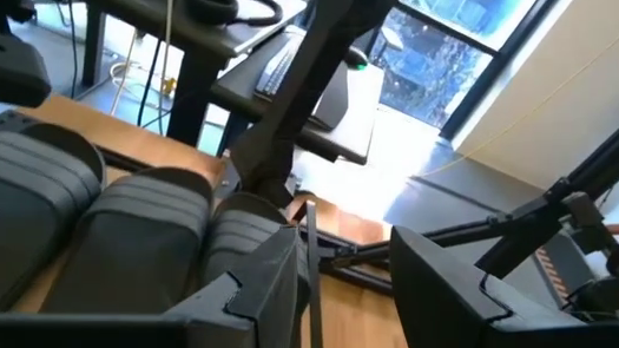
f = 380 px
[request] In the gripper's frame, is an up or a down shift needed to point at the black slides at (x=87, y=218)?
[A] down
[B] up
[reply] [A]
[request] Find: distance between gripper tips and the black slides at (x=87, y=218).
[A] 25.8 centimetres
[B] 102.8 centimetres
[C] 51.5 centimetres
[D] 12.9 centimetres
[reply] [A]
